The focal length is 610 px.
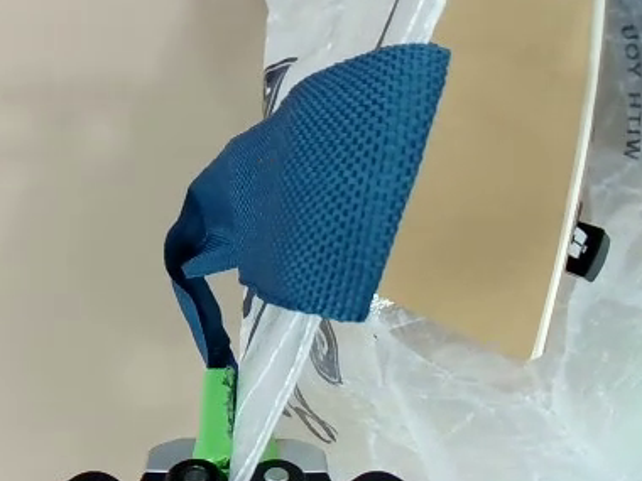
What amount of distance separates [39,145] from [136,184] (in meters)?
0.06

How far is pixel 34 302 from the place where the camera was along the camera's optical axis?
0.35 meters

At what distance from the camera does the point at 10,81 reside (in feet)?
1.06

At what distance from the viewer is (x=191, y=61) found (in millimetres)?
346

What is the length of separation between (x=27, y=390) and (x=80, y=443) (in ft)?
0.17

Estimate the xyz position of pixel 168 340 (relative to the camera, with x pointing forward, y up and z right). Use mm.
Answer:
(375, -64, -96)

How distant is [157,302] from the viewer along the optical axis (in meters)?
0.37

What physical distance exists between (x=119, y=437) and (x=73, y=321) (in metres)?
0.09

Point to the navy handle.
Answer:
(320,188)

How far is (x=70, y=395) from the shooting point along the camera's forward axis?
1.209 ft

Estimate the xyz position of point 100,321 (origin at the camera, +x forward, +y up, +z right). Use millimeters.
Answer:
(364, -52, -137)

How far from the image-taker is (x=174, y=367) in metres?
0.38

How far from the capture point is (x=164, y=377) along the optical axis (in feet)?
1.25

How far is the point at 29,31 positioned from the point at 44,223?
4.66 inches

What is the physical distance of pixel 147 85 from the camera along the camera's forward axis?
34.3 centimetres
